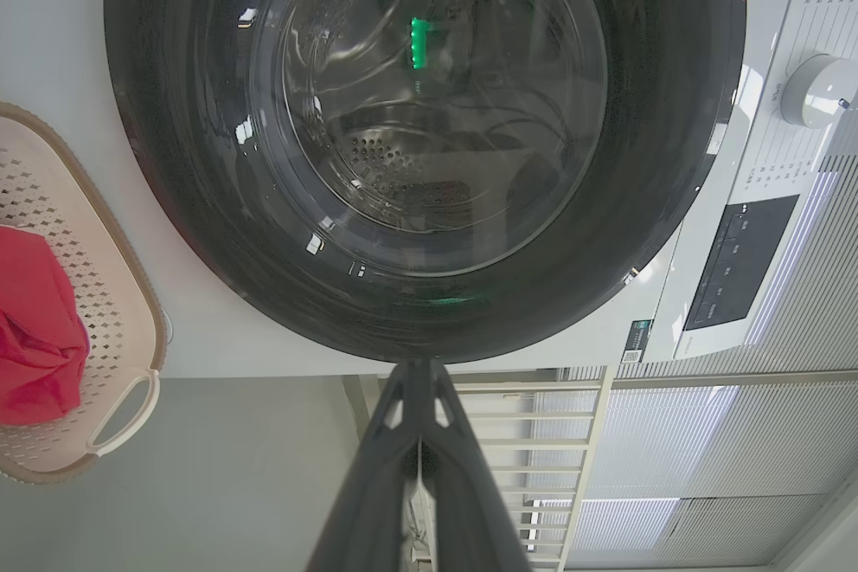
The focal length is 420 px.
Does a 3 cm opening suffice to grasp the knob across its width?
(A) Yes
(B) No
B
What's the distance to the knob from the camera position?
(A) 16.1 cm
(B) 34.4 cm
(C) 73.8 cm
B
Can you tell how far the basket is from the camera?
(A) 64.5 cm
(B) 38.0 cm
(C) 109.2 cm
B
